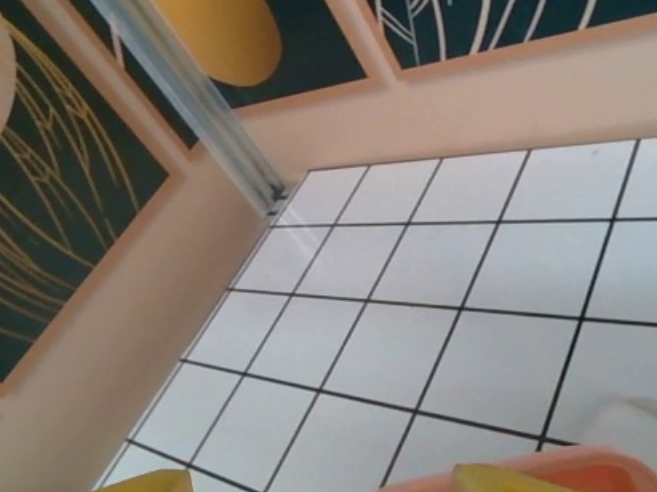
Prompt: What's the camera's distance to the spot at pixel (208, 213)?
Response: 823 mm

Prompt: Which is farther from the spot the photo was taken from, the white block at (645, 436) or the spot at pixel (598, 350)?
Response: the spot at pixel (598, 350)

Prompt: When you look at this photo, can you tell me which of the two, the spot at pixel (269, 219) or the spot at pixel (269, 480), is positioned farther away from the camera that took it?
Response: the spot at pixel (269, 219)

